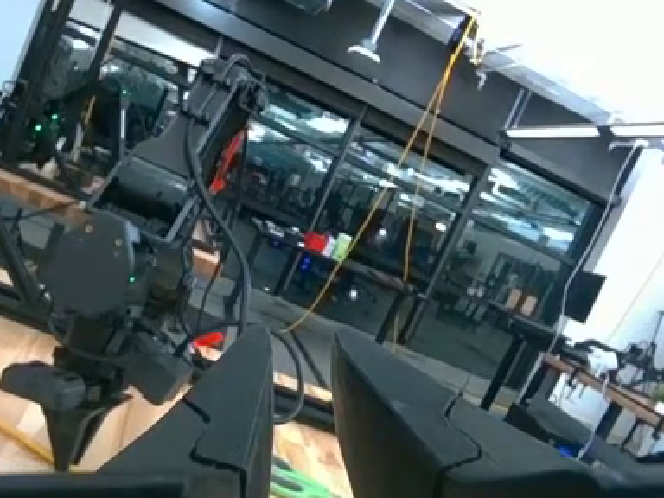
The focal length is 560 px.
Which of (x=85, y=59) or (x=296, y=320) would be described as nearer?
(x=85, y=59)

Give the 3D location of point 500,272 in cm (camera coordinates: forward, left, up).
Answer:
(489.3, -138.1, -19.3)

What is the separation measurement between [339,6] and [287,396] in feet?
13.503

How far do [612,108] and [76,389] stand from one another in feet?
15.997

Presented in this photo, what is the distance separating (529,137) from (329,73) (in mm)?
1759

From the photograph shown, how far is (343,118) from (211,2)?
1.321 meters

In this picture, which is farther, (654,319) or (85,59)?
(654,319)

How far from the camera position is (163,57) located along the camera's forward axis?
389.9 centimetres

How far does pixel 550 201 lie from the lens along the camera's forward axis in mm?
4965

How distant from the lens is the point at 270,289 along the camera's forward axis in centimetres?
435.5

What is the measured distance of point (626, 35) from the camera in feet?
12.288

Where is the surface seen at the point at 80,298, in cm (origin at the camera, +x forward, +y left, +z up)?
(37.5, 17.6, -3.4)

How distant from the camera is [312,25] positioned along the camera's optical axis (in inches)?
171.42

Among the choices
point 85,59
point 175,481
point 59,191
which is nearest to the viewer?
point 175,481

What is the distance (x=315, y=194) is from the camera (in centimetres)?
448.6

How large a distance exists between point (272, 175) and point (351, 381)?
4.361m

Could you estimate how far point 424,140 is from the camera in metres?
4.664

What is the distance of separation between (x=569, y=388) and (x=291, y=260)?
6.790 ft

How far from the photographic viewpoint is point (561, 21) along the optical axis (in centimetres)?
387.4

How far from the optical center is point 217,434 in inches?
2.49

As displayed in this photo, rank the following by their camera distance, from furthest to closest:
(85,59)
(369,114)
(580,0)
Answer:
(369,114), (580,0), (85,59)

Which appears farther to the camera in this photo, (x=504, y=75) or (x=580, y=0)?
(x=504, y=75)

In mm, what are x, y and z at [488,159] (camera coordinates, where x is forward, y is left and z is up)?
(4810, -1261, 730)
